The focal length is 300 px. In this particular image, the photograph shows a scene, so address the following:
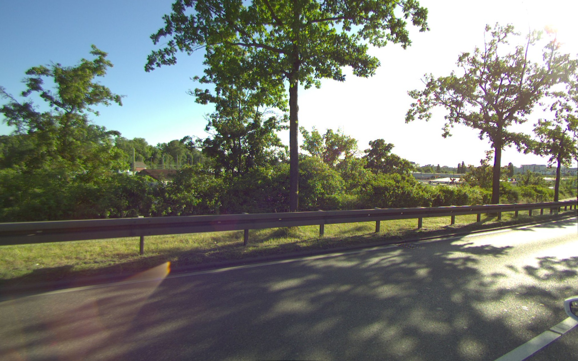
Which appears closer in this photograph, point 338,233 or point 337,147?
point 338,233

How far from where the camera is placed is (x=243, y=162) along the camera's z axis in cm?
1284

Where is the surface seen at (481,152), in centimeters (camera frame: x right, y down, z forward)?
(1971, -299, 3070)

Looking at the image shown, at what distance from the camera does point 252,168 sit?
12.8 meters

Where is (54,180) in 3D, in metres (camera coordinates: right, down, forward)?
(-7.14, -0.07, 8.96)

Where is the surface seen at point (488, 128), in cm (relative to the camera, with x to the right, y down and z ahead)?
(866, -230, 1302)

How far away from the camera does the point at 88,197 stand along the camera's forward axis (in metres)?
9.42

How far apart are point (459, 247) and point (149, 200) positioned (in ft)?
28.1

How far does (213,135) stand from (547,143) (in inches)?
910

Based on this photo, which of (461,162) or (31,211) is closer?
(31,211)

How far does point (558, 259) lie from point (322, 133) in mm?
11551

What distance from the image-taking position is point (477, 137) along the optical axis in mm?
13842

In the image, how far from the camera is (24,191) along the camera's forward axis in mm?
8345

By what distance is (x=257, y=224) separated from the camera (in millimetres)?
5976

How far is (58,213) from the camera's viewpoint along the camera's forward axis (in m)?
7.52

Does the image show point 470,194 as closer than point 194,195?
No

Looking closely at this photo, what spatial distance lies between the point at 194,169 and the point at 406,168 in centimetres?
1812

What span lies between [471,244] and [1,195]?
41.1 feet

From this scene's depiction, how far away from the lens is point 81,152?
586 inches

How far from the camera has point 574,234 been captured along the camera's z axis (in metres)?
9.46

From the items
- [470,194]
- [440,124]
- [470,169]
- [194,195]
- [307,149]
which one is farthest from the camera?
[470,169]

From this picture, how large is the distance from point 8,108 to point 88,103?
2.69m

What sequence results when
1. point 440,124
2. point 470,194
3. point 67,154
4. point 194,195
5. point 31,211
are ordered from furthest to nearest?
point 470,194 > point 440,124 > point 67,154 > point 194,195 > point 31,211
